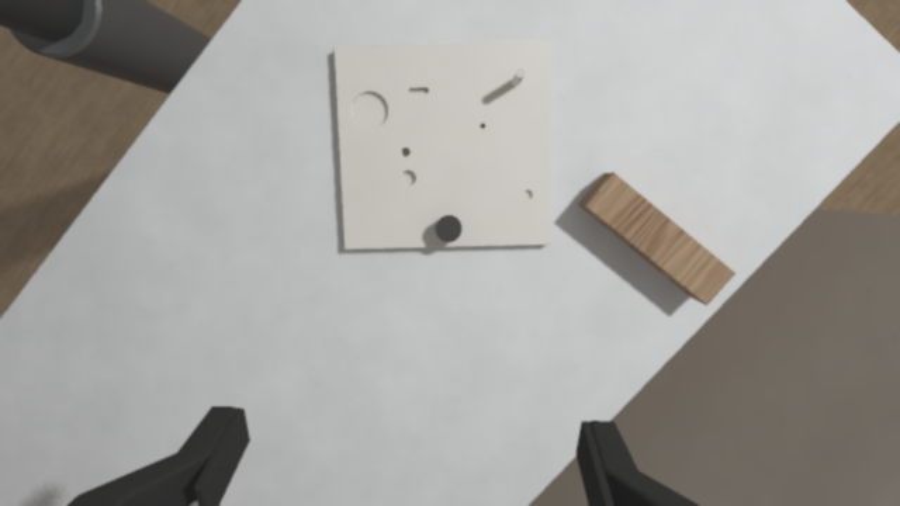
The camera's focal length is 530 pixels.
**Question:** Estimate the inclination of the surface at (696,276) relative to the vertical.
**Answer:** 90°

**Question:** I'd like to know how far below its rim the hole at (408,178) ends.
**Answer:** 0.6 cm

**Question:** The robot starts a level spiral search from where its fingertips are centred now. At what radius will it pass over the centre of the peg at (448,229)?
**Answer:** 3.3 cm

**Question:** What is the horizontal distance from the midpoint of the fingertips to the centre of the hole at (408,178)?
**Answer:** 8.5 cm

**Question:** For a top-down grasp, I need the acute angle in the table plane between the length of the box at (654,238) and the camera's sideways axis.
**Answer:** 39°

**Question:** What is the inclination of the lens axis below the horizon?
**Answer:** 82°

